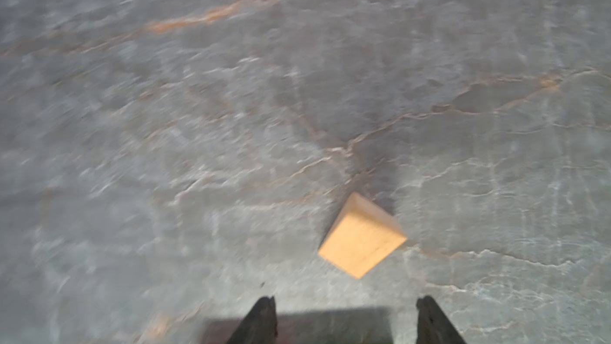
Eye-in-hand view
Question: the tan triangular wooden prism less than 3 centimetres from the end effector fingertips
Answer yes or no.
Answer: no

